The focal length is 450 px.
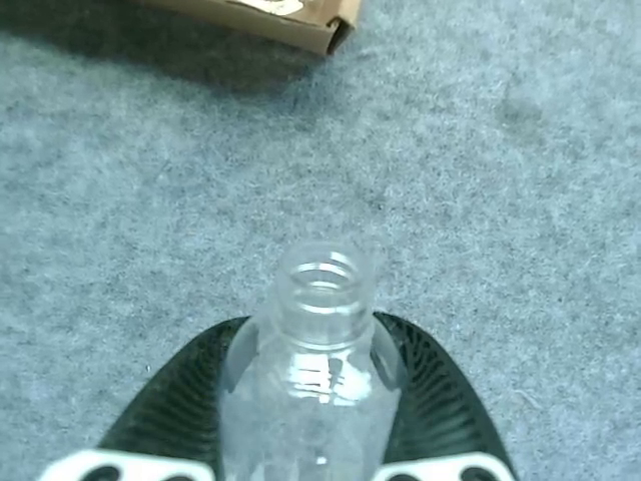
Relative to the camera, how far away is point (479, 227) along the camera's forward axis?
7.28 inches

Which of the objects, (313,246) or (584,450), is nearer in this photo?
(313,246)

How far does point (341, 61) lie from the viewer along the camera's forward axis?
16.9 cm

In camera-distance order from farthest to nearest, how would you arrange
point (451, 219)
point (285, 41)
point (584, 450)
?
point (584, 450) > point (451, 219) > point (285, 41)

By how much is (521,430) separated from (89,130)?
0.713 ft

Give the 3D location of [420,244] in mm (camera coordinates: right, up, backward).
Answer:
(36, -1, -184)

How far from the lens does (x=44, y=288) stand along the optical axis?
174mm

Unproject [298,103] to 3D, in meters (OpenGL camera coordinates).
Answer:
(-0.012, 0.052, -0.171)

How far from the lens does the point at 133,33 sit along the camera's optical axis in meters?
0.162

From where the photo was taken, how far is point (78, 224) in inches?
6.74

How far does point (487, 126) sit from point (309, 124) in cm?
7.0

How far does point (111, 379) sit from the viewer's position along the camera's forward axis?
182 millimetres

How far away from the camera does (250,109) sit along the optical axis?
0.555 ft

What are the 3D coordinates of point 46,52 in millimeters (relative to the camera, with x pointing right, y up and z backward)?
(-101, 67, -160)

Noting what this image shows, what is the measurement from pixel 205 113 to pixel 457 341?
137 mm

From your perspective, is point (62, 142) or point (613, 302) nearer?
point (62, 142)

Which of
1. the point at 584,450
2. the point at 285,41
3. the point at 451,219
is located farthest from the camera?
the point at 584,450

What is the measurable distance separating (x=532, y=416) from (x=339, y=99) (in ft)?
0.528

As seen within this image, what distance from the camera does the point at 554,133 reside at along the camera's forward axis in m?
0.181

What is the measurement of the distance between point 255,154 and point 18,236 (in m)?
0.094

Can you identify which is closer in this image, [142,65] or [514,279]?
[142,65]

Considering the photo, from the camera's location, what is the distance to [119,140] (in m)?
0.167

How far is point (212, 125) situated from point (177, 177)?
2.4 centimetres
